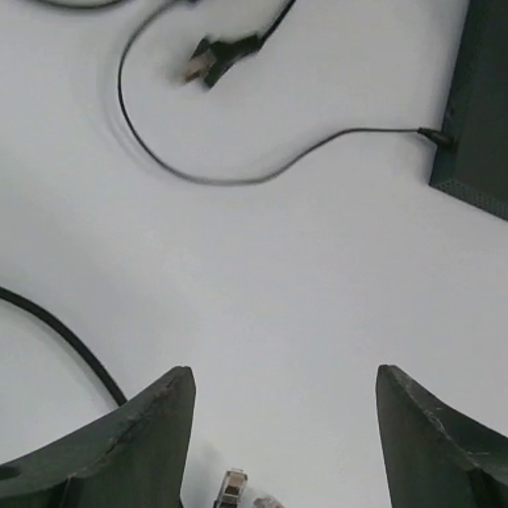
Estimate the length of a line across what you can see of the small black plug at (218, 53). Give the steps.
True size ≈ 2.2 cm
Edge pixels: (206, 38), (229, 68)
Apparent size = sqrt((229 - 206)^2 + (68 - 38)^2) = 38 px
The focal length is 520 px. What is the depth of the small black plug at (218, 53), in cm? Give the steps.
Distance = focal length * true size / apparent size = 520 * 2.2 / 38 = 30.1 cm
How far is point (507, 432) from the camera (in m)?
0.399
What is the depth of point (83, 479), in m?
0.073
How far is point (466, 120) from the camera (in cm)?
35.3
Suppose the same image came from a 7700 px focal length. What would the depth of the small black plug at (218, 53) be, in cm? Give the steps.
Distance = focal length * true size / apparent size = 7700 * 2.2 / 38 = 445.8 cm
